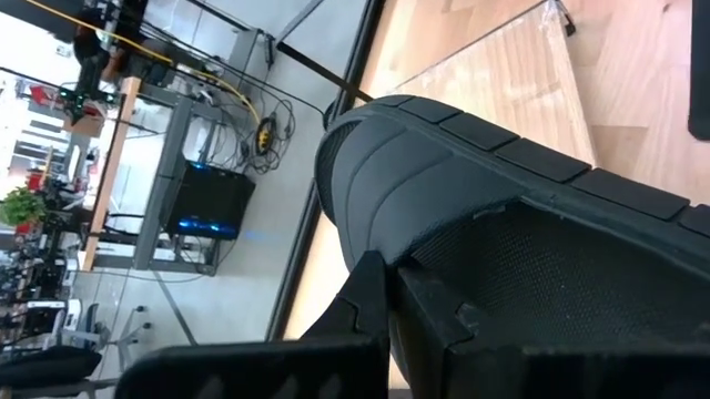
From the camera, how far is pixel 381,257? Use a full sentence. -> The distance from the camera to pixel 381,257 comes out to 10 centimeters.
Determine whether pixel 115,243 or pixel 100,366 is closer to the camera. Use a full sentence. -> Of pixel 100,366 and pixel 115,243, the one nearer the lens is pixel 115,243.
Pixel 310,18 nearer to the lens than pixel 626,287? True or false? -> false
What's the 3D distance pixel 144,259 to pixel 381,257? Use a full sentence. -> Measured in 3D, the distance from pixel 144,259 to pixel 381,257 is 276 centimeters.
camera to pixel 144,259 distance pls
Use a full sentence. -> Pixel 144,259 lies at roughly 242 centimeters from the camera.
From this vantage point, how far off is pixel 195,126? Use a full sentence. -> The distance from the camera to pixel 195,126 is 271 centimeters.
